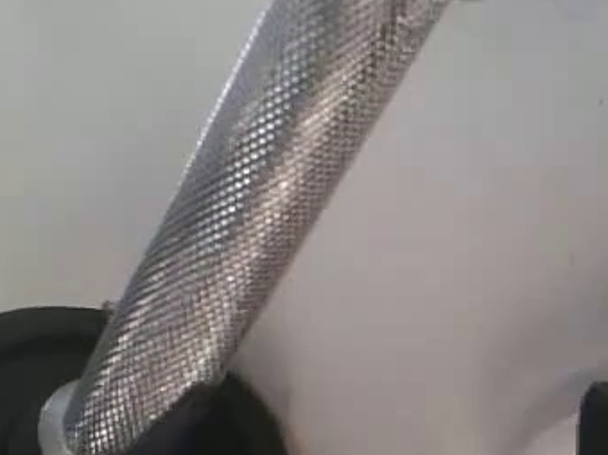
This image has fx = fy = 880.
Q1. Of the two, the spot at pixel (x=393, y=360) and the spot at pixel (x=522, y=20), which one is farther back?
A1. the spot at pixel (x=393, y=360)

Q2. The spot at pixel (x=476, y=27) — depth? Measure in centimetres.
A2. approximately 17.9 cm

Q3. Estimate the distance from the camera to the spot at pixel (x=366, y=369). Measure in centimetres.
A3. approximately 20.7 cm

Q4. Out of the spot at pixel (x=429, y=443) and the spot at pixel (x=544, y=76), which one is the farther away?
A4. the spot at pixel (x=429, y=443)

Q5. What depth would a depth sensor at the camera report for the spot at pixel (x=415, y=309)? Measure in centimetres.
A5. approximately 19.6 cm

